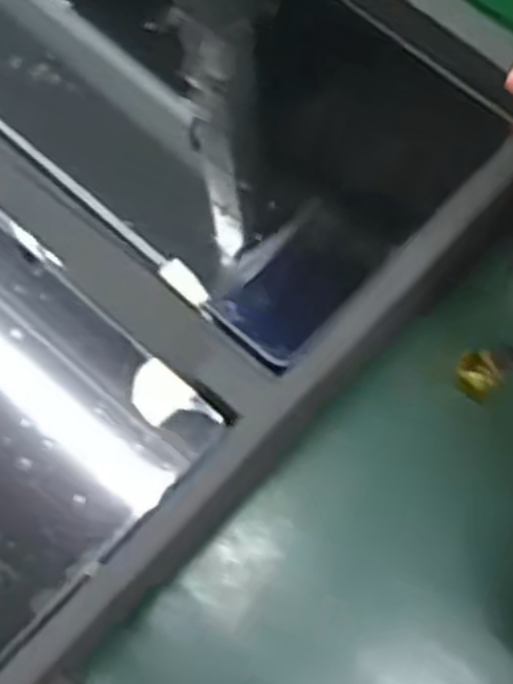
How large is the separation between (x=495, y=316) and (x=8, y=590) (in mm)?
259

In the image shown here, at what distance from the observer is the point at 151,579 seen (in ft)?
1.164

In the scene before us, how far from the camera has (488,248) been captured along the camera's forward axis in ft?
1.448

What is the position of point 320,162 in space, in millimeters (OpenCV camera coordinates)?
(73, -205, 1105)

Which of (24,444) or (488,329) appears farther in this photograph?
(488,329)

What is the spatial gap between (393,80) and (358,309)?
2.378 ft

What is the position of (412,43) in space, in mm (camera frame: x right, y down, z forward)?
(90, -171, 559)

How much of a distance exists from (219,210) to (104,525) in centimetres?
55.9

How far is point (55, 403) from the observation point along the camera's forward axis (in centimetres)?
38.3

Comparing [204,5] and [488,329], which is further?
[204,5]

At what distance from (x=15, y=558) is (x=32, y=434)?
0.166 feet

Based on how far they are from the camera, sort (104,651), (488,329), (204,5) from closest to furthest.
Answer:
1. (104,651)
2. (488,329)
3. (204,5)

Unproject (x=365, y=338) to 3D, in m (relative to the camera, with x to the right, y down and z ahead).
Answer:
(0.045, -0.001, 0.387)

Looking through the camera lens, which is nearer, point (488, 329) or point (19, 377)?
point (19, 377)

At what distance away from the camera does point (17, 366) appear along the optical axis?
39.0cm

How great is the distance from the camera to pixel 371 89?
1061mm

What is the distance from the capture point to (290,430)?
0.387 meters

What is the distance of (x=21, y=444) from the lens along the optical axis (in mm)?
375

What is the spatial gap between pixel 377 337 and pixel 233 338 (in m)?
0.061

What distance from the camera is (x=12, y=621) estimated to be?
13.84 inches

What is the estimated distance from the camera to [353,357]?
38.9 cm

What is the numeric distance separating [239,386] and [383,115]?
29.61 inches

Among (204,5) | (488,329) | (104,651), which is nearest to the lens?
(104,651)
